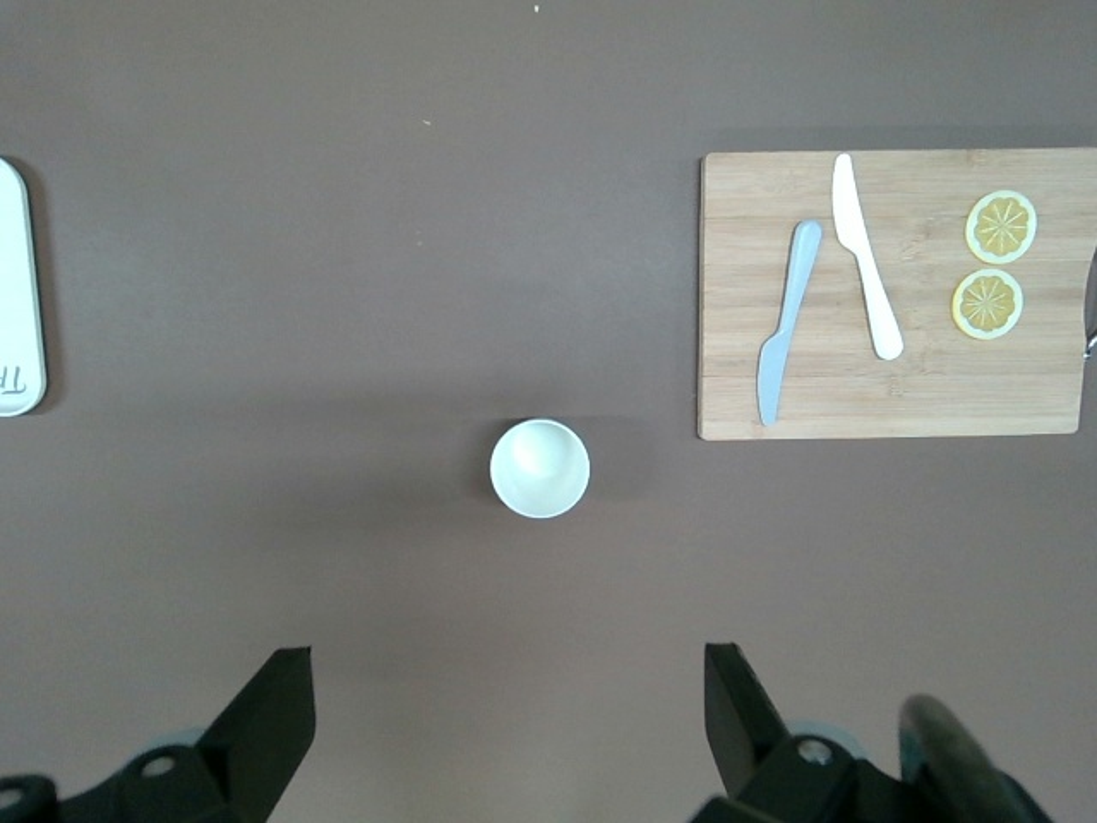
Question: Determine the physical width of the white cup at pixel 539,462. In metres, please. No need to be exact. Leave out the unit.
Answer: 0.08

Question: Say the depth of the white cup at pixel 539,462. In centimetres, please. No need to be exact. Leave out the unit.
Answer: 57

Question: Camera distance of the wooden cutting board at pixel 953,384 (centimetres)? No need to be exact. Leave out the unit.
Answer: 58

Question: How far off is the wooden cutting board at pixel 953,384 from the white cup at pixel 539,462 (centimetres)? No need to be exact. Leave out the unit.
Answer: 37

